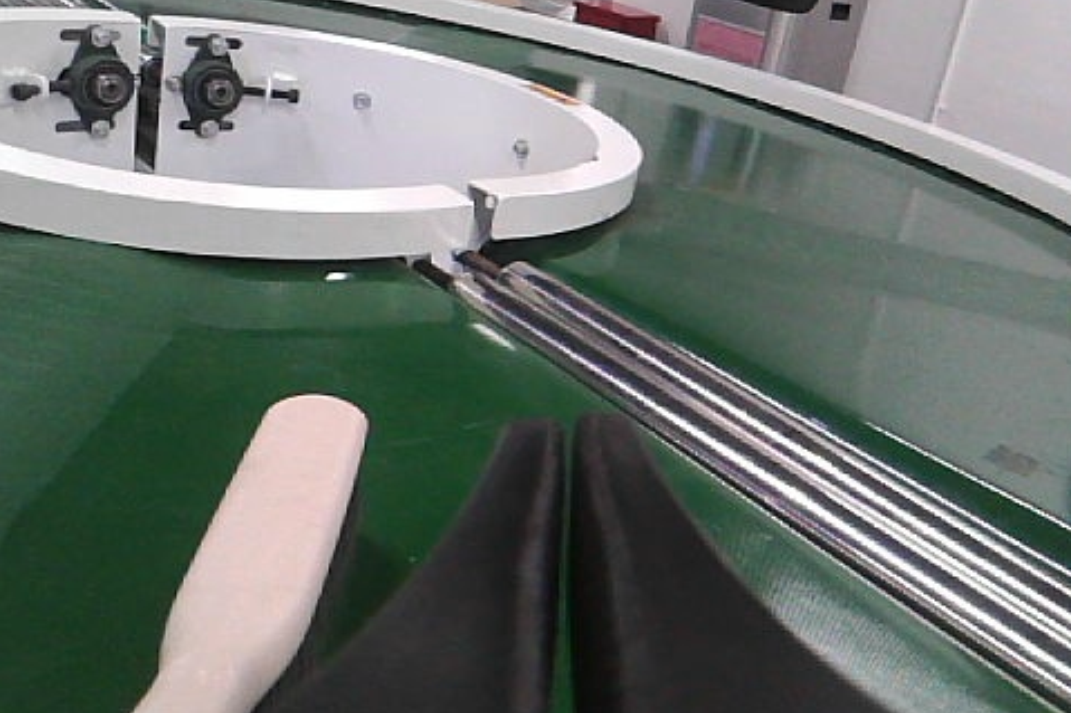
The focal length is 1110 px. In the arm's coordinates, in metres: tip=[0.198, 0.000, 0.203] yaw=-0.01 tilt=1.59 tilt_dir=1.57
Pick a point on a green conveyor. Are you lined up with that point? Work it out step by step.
Green conveyor: pixel (81, 383)
Spot straight below the gripper: below the image
Offset right in the image: about -0.176 m
Offset up in the image: about 0.341 m
Image right, in the arm's axes = (cos(yaw), sin(yaw)) = (cos(-0.01), sin(-0.01)) = (1.000, -0.010)
Image up, in the arm's axes = (-sin(yaw), cos(yaw)) = (0.010, 1.000)
Move = offset right * image right + offset up * image up = -0.176 * (1.000, -0.010) + 0.341 * (0.010, 1.000) = (-0.173, 0.343) m
New position = tip + move = (0.198, 0.000) + (-0.173, 0.343) = (0.025, 0.343) m
Length of the move = sqrt((-0.173)^2 + 0.343^2) = 0.384 m
Lined up (within 0.02 m)? 0.384 >= 0.02, so no
